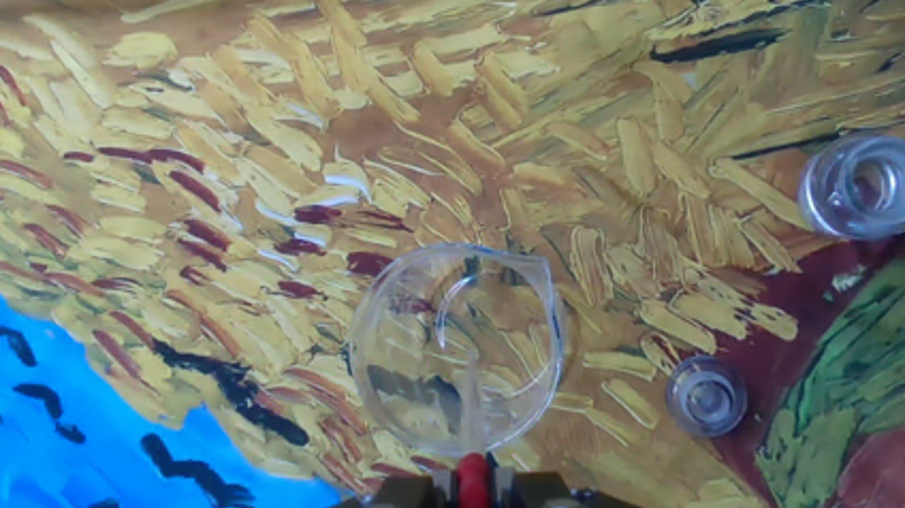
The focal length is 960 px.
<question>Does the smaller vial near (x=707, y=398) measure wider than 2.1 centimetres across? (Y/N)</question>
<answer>Y</answer>
